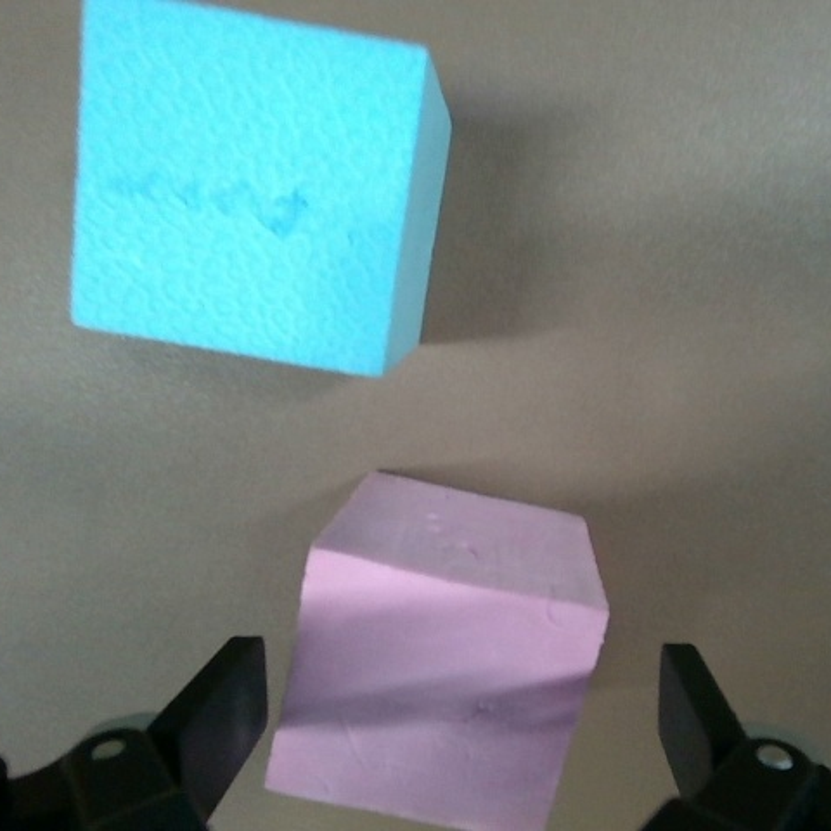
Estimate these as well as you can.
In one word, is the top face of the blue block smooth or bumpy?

Bumpy

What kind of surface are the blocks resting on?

A plain grey-brown surface

In this picture, how far from the camera is the pink block at (438, 667), in inches? No need to be exact. Number only.

6

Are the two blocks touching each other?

No, they are apart.

